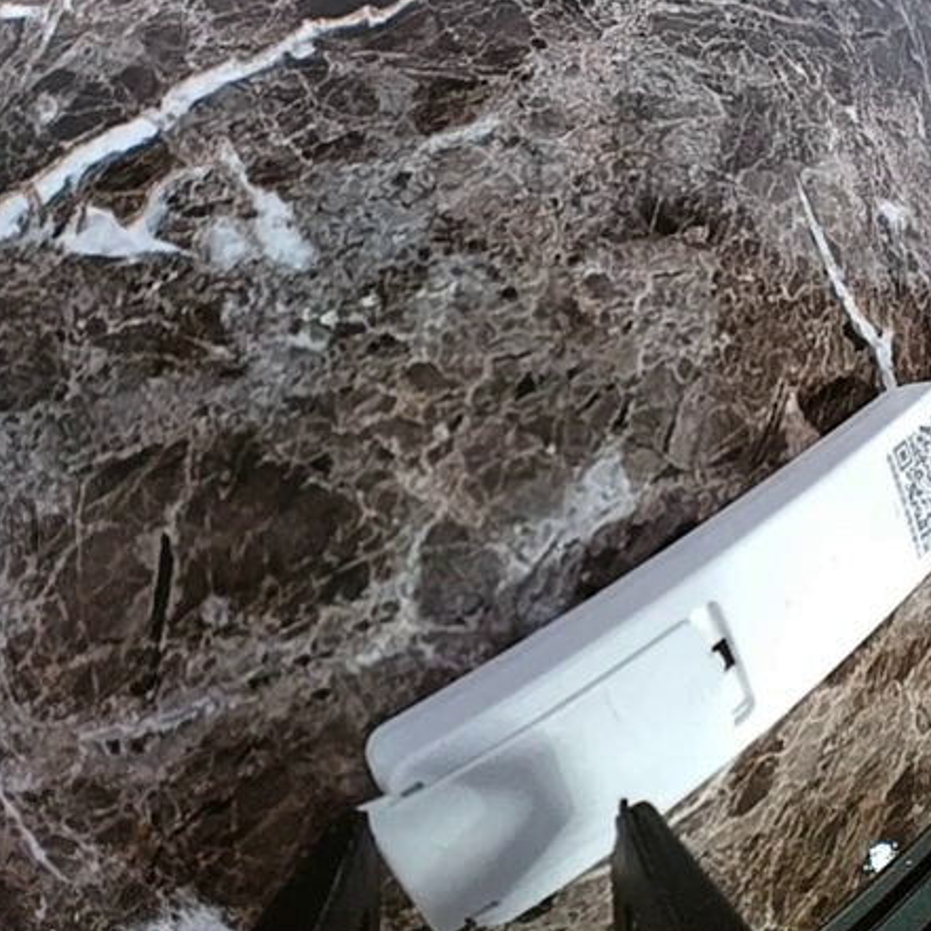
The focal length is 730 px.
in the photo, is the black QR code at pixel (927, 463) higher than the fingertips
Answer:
Yes.
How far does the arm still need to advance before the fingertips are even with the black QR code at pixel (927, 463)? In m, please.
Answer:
Approximately 0.06 m.
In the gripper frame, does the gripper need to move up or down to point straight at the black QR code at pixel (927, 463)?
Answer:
It's up in the gripper's frame.
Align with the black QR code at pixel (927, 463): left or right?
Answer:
Right, judging by the image.
